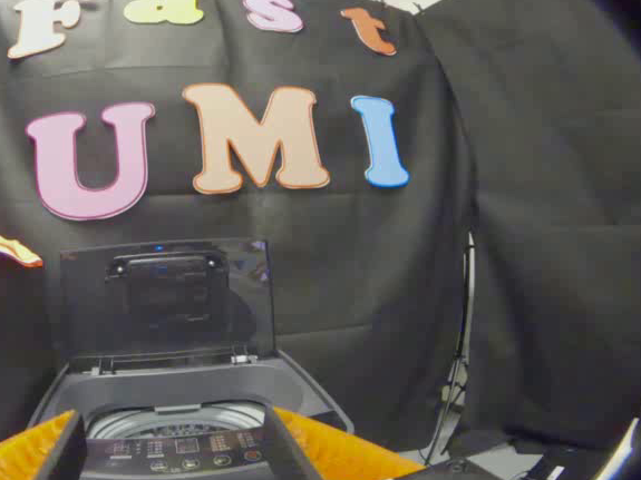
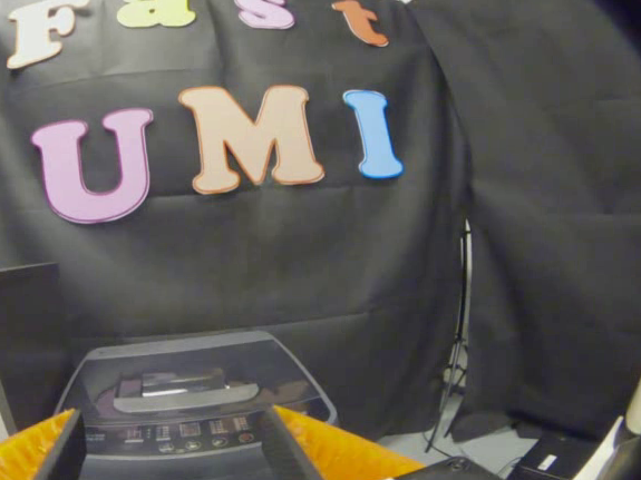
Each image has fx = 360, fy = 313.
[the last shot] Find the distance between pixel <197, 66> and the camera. 776 mm
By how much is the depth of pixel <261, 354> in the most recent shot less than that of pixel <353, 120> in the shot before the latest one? 350 mm
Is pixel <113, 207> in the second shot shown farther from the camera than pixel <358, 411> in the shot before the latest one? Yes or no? no
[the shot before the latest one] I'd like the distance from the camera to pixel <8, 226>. 571 mm
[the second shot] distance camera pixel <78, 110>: 665 mm
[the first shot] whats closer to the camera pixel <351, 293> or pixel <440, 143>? pixel <351, 293>
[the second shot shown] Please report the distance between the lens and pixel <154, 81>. 732 mm
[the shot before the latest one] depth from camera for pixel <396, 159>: 999 mm
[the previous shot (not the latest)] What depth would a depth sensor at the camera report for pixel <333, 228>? 897 mm
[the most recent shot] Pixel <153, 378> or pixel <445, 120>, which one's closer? pixel <153, 378>
